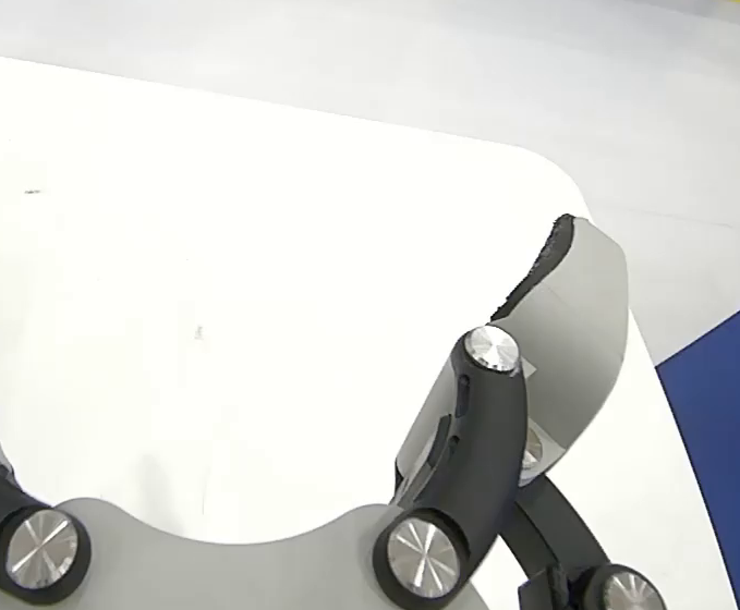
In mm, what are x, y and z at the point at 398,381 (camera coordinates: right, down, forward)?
(11, 47, 342)

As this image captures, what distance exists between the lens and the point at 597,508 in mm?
341

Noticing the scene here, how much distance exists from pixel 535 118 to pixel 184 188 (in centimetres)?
157.9

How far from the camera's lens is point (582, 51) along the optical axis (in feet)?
6.70

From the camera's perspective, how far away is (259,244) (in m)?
0.36

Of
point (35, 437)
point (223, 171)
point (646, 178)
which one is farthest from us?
point (646, 178)

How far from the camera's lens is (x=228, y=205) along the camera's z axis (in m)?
0.37

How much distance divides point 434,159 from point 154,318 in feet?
0.90

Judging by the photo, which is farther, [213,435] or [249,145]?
[249,145]

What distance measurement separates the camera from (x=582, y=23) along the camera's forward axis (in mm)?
2179

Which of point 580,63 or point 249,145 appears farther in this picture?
point 580,63

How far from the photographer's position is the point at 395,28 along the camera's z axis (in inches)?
71.69

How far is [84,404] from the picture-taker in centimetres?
27.5

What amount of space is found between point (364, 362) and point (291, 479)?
0.08 m

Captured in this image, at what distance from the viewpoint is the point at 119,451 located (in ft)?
0.89

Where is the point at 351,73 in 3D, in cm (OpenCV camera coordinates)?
(-6.8, -72.6, 161.7)

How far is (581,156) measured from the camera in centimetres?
166.0

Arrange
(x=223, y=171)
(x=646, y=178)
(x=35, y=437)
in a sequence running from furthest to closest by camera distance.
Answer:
(x=646, y=178) → (x=223, y=171) → (x=35, y=437)

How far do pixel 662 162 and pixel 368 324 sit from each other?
1.72 metres

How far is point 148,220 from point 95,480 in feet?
0.56

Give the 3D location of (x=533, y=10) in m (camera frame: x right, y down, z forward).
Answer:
(0.678, -1.202, 2.159)

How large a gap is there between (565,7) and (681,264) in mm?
1357
